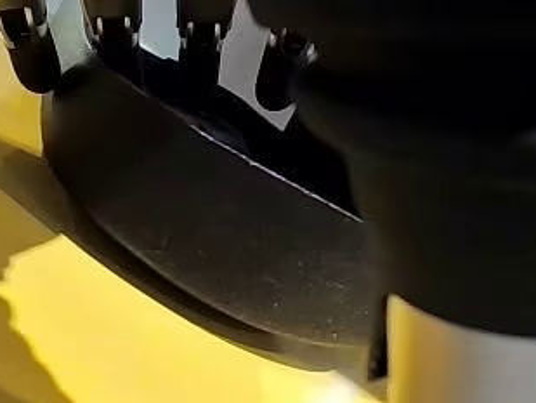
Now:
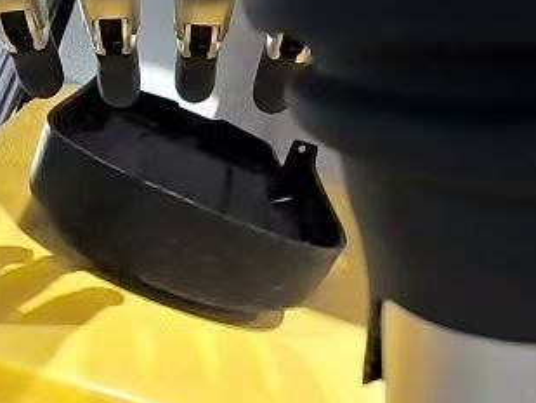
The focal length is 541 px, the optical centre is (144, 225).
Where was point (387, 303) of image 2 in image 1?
on the gripper
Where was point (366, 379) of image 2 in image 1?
on the gripper
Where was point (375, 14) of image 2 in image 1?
on the gripper
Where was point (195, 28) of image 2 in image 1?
on the gripper
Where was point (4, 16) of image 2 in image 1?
on the gripper
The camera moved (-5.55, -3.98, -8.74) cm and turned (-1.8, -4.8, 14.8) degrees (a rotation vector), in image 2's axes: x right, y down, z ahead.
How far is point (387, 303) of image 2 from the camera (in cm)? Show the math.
Same point in image 1: it moves with the camera, so can't triangulate
Depth by eye ≈ 6.6 cm
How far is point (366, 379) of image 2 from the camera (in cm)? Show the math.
Same point in image 1: it moves with the camera, so can't triangulate
Depth by eye ≈ 8.2 cm
